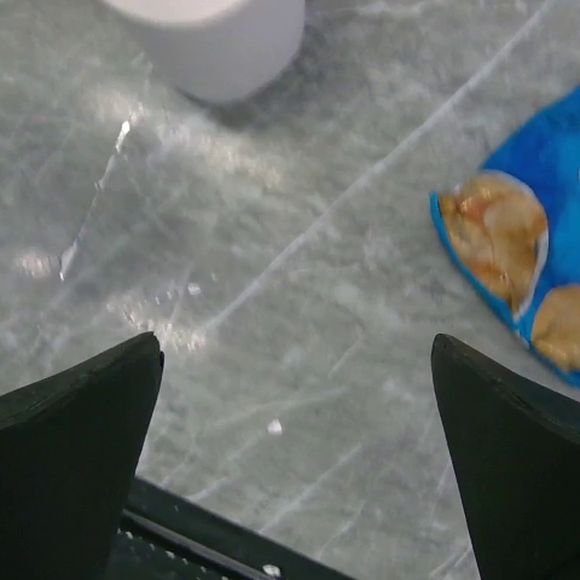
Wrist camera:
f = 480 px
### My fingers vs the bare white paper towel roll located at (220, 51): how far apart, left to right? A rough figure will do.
4 cm left

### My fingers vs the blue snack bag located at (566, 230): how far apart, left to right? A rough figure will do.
15 cm right

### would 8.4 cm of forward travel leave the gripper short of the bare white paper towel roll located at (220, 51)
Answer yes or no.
yes

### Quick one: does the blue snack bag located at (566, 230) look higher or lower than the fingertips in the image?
higher

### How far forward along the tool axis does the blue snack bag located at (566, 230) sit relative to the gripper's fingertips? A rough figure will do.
12 cm

